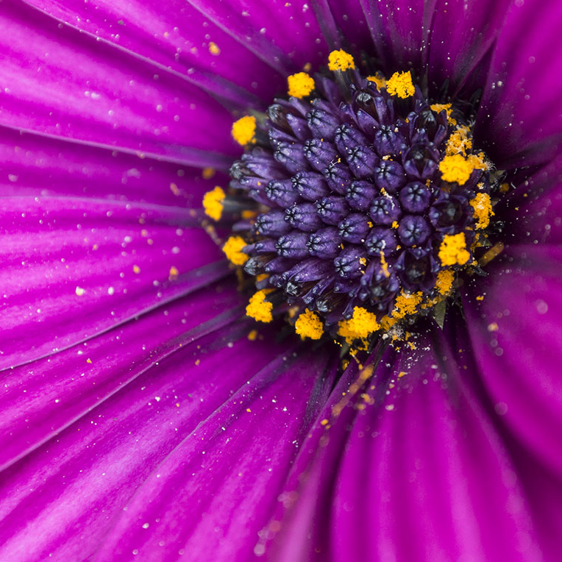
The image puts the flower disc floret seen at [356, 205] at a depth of 44 mm.
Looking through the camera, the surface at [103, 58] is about 45 mm away.
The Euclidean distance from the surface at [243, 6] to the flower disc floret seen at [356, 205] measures 10 mm.
